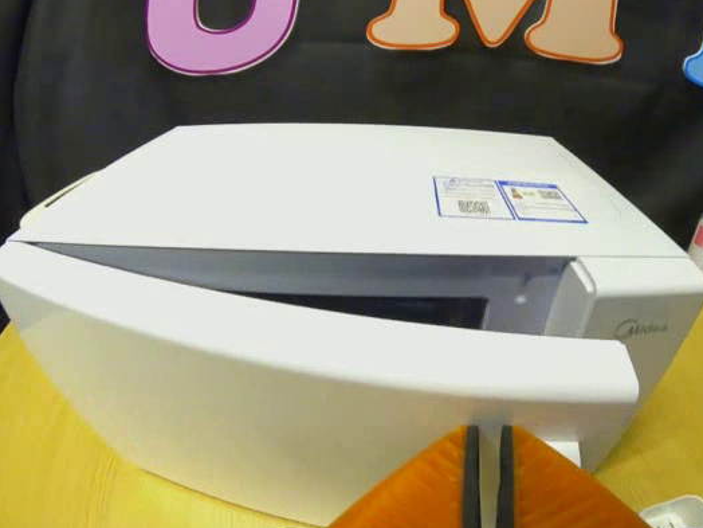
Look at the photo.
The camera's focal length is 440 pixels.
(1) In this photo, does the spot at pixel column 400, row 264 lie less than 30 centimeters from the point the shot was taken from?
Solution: yes
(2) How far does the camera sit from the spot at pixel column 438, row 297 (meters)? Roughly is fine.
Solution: 0.20 meters from the camera.
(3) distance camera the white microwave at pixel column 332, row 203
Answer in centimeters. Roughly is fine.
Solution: 23 centimeters, roughly.
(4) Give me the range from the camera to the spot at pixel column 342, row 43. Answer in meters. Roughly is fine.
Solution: That's 0.51 meters.
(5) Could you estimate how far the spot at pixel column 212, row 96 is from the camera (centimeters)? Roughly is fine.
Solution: It's roughly 59 centimeters from the lens.
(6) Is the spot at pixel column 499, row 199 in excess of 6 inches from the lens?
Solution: yes
